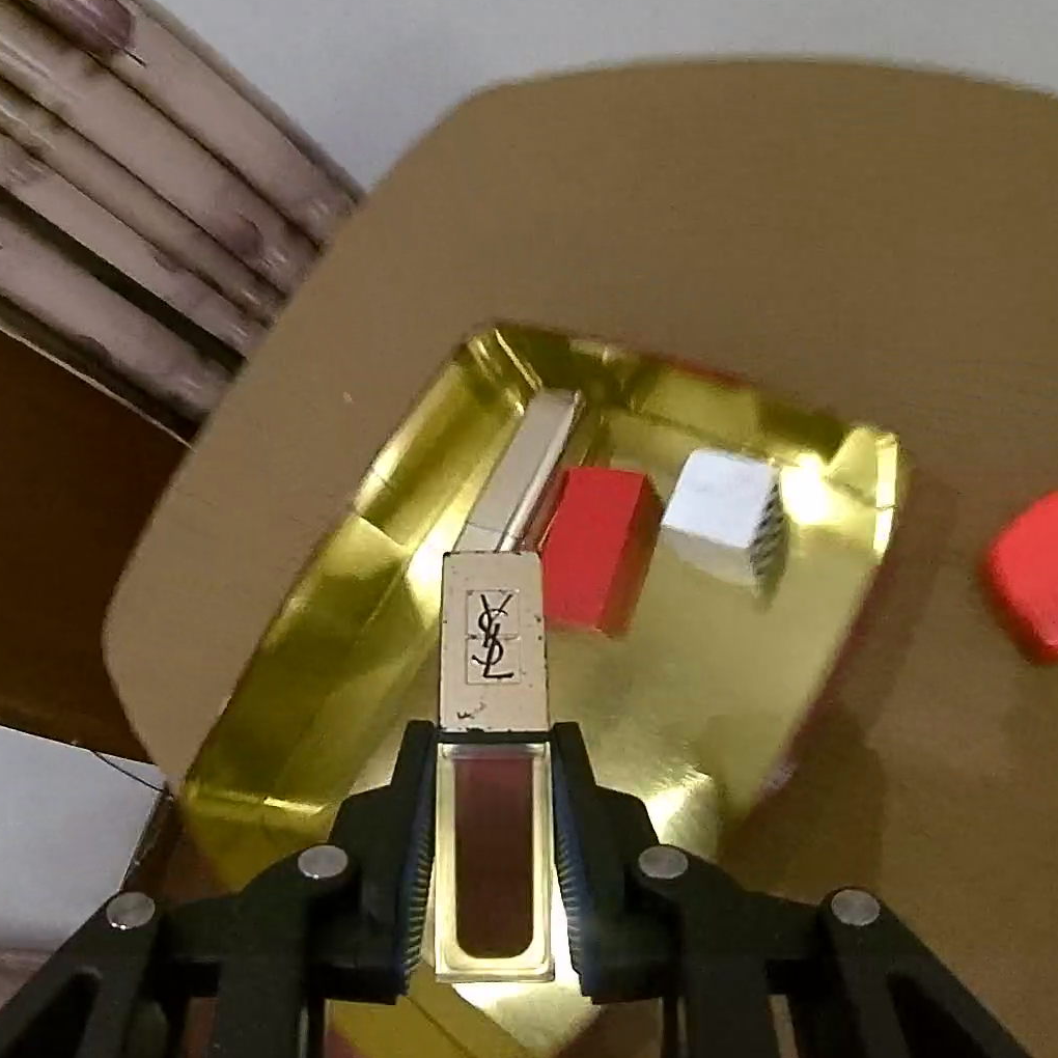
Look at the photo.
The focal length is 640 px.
Is the red block near x=597, y=545 thinner than 2.5 centimeters across?
=> nope
With the silver case near x=523, y=465 as the reference, is the gold-capped lipstick tube down or up on screen?
=> down
In this photo, with respect to the red block near x=597, y=545, does the gold-lined red tin near x=336, y=600 appear left or right?
=> left
Toward the white cube near x=722, y=508: must the gold-lined red tin near x=336, y=600 shift left or right in the frame?
=> right
Consider the white cube near x=722, y=508. Is the gold-capped lipstick tube to its right or its left in the image?
=> left
